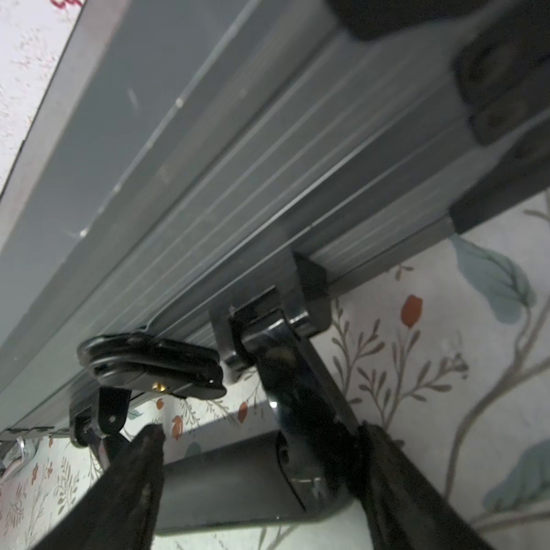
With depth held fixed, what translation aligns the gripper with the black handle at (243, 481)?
6 mm to the left; 17 mm down
